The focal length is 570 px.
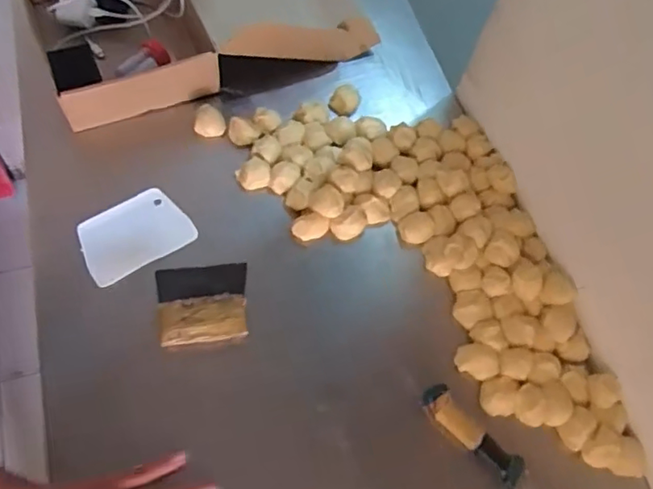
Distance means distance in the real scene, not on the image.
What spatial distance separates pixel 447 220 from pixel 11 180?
132.4 centimetres

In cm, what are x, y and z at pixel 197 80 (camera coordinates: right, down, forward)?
(-17.4, -22.3, 78.5)

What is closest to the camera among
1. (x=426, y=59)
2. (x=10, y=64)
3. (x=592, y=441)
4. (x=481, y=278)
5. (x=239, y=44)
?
(x=592, y=441)

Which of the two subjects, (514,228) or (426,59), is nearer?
(514,228)

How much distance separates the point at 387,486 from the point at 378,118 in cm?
48.8

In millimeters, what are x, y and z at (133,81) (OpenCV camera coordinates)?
(-248, -210, 745)

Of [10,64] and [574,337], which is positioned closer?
[574,337]

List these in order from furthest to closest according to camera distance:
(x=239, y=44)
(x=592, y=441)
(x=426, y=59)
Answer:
(x=426, y=59), (x=239, y=44), (x=592, y=441)

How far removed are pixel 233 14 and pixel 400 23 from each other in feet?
1.006

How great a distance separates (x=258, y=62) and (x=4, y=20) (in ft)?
2.799

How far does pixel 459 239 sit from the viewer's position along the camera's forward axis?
70.3 centimetres

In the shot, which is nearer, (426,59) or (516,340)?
(516,340)

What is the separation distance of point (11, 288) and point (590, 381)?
1398mm

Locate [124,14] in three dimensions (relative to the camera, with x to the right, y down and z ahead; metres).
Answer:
(-0.291, -0.333, 0.838)

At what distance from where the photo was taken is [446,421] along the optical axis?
24.49 inches

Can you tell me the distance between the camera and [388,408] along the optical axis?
0.647m

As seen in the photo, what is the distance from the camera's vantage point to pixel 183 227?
713 mm

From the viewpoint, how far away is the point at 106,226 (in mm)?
704

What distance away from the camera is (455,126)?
818 millimetres

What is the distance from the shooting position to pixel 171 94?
78.4 centimetres

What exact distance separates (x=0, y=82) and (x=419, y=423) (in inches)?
52.41

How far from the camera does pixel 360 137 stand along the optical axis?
788 mm

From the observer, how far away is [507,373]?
642 mm
